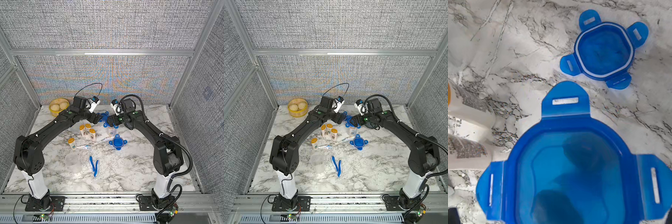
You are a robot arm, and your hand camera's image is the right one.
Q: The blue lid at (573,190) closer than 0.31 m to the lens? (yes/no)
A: Yes
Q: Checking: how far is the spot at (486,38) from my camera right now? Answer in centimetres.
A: The spot at (486,38) sits about 35.6 cm away.
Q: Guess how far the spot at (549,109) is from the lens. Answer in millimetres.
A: It's 146 mm away.
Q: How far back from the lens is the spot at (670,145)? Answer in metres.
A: Its depth is about 0.261 m.
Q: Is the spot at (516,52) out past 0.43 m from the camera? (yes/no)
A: No
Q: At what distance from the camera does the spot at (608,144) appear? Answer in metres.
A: Roughly 0.133 m.
